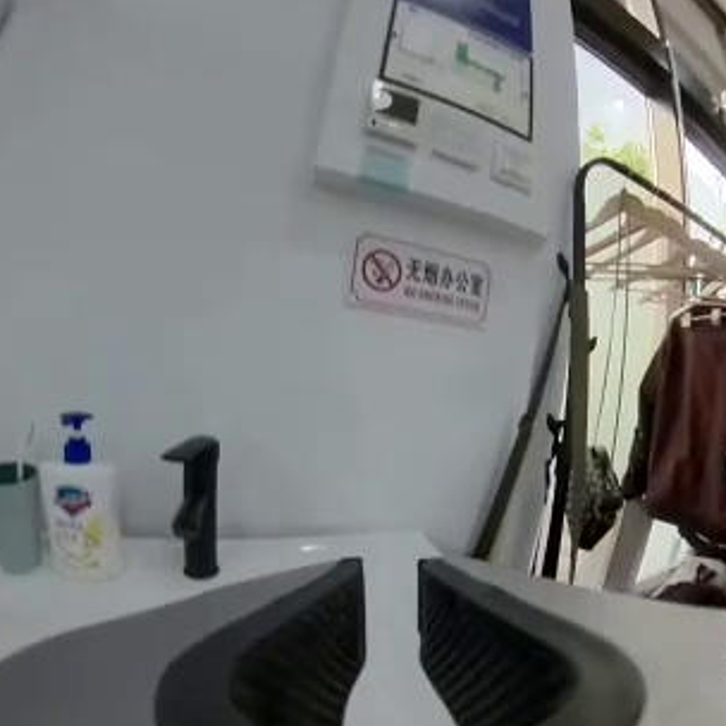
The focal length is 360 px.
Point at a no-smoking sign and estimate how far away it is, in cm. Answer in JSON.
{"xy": [419, 278], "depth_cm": 57.9}
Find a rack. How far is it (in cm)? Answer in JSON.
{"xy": [579, 297], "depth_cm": 59.0}
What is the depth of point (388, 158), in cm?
48.9
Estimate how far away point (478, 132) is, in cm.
53.2
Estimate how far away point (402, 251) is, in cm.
56.4
